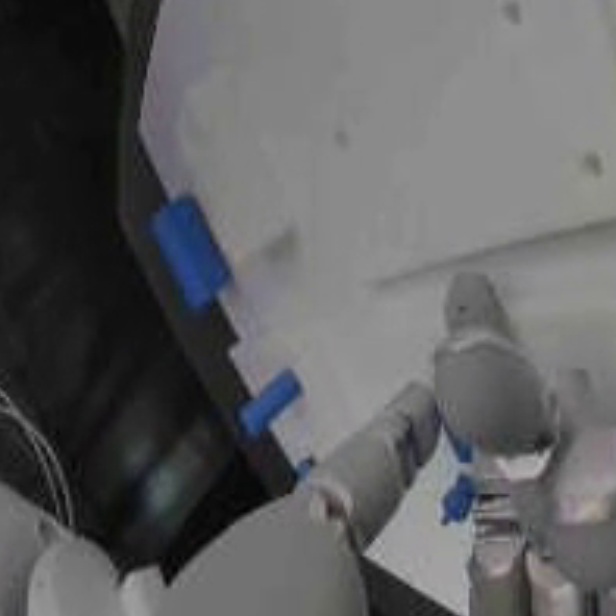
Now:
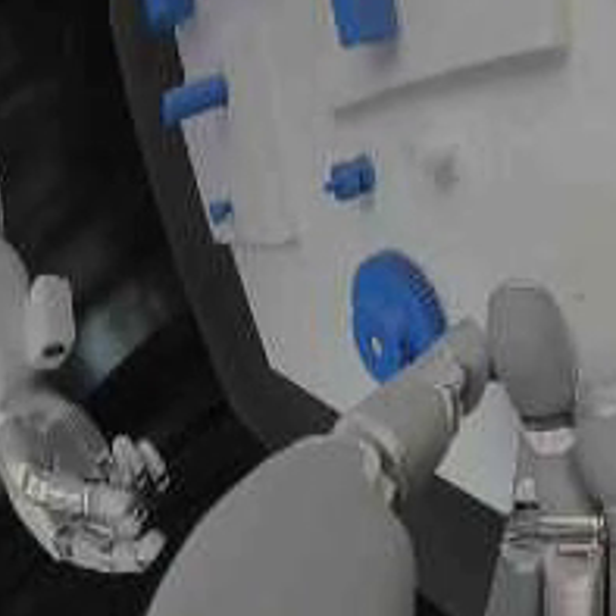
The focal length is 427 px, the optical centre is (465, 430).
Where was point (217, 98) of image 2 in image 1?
[292, 392]
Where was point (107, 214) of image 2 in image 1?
[158, 408]
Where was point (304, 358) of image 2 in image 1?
[407, 568]
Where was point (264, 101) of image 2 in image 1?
[342, 400]
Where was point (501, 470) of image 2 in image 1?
out of view
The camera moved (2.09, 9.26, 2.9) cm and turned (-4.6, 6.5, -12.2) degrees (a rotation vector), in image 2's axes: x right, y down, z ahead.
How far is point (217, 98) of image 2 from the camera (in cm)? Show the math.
Match in image 1: (292, 392)
Lens distortion: too large to triangulate
Estimated depth ≈ 18.6 cm
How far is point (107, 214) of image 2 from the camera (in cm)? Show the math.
Match in image 1: (158, 408)
Lens distortion: too large to triangulate
Estimated depth ≈ 53.2 cm
